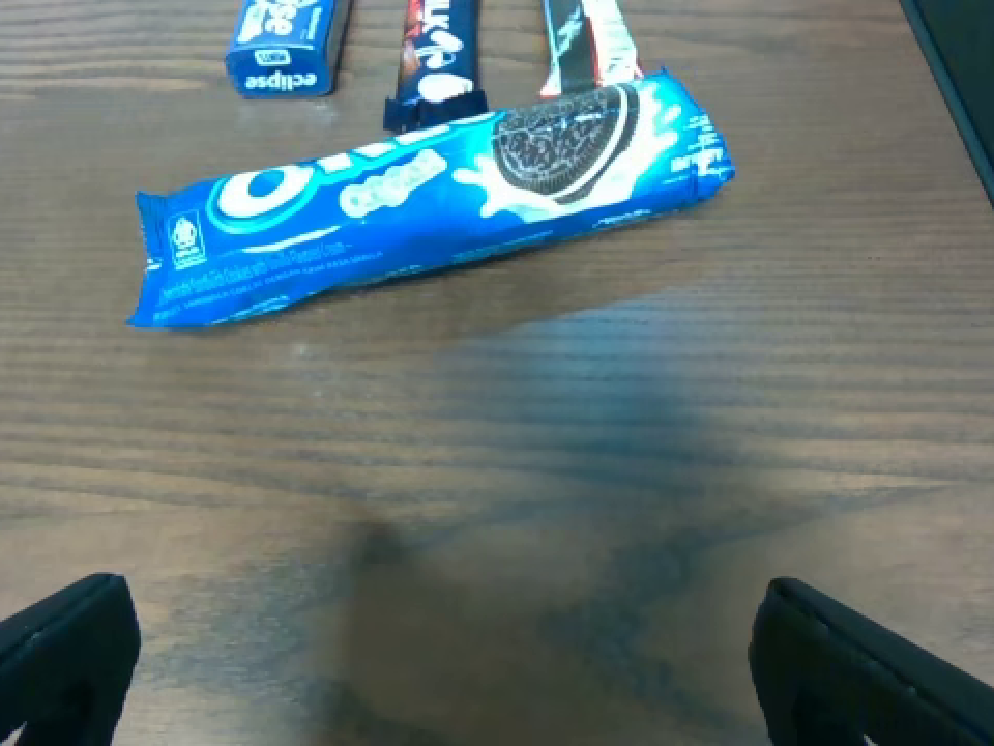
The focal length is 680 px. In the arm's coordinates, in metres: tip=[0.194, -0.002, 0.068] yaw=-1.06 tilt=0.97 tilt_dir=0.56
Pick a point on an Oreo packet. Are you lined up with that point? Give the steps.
Oreo packet: pixel (500, 183)
Spot straight below the gripper: (453, 671)
Offset right in the image ~ 0.016 m
Offset up in the image ~ 0.125 m
Image right, in the arm's axes = (cos(yaw), sin(yaw)) = (cos(-1.06), sin(-1.06)) = (0.489, -0.872)
Image up, in the arm's axes = (-sin(yaw), cos(yaw)) = (0.872, 0.489)
Move = offset right * image right + offset up * image up = 0.016 * (0.489, -0.872) + 0.125 * (0.872, 0.489) = (0.117, 0.047) m
Target = tip + move = (0.194, -0.002) + (0.117, 0.047) = (0.311, 0.045) m
Distance to move = sqrt(0.117**2 + 0.047**2) = 0.126 m
Lined up (within 0.02 m)? 0.126 >= 0.02, so no
